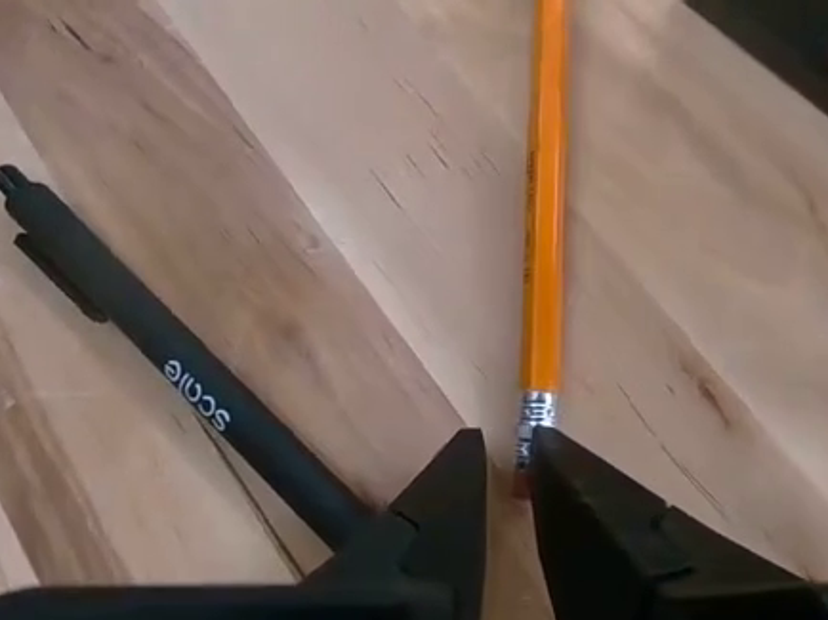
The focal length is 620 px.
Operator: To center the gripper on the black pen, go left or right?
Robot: left
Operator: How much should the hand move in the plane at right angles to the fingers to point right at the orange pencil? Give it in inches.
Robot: right 0.2 inches, up 2.0 inches
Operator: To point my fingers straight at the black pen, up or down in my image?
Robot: up
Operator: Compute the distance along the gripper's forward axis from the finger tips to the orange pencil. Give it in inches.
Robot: 0.8 inches
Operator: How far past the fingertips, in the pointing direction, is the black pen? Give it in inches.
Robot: 0.7 inches
